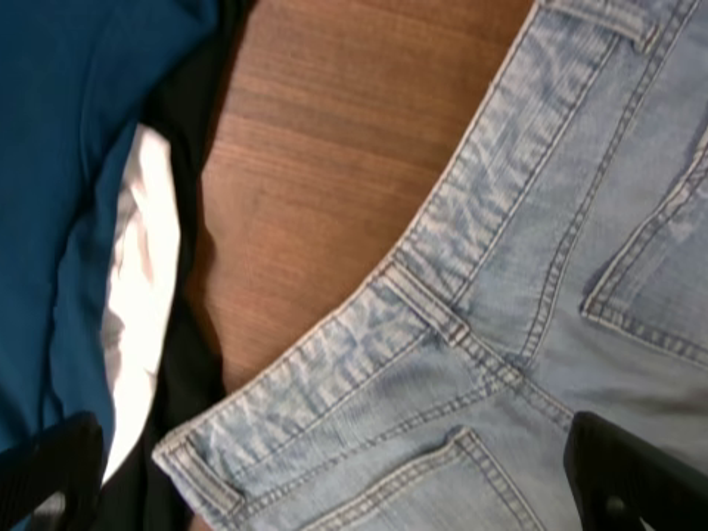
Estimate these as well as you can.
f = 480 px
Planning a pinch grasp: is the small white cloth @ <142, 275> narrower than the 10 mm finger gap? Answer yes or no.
no
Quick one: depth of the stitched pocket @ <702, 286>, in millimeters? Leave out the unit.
244
